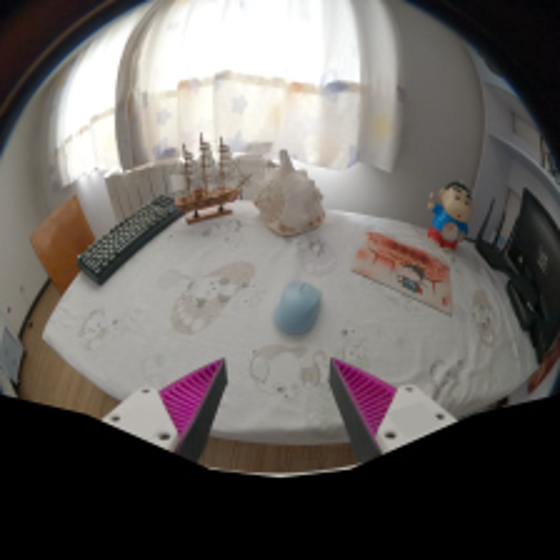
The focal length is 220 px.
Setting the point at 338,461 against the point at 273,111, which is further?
the point at 338,461

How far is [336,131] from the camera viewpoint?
1.783 ft

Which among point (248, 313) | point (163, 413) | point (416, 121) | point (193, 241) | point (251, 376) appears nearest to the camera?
point (163, 413)

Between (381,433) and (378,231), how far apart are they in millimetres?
589

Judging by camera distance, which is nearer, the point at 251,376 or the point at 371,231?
the point at 251,376

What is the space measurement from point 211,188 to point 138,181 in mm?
549

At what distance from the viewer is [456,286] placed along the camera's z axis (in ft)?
1.376

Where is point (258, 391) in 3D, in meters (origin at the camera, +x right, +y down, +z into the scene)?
(-0.028, 0.145, 0.257)

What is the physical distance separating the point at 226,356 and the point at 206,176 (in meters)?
0.412

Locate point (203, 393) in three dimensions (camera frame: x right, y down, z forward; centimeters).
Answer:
(-4.2, 6.2, 10.2)

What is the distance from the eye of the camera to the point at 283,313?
32.3cm

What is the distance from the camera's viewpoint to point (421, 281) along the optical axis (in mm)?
426

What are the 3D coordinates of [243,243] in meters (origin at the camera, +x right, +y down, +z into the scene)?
(-0.082, -0.079, 0.481)

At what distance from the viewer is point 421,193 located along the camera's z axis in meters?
0.720

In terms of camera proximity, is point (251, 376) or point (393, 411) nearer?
point (393, 411)

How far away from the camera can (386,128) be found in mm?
542

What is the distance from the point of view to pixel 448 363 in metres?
0.277

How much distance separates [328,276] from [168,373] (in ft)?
1.088

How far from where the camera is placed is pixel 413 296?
39.2 cm

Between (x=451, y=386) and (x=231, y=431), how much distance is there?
1.156 ft

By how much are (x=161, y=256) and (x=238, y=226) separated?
8.11 inches

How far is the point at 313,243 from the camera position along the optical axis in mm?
498

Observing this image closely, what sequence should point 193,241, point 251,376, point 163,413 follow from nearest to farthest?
point 163,413
point 251,376
point 193,241
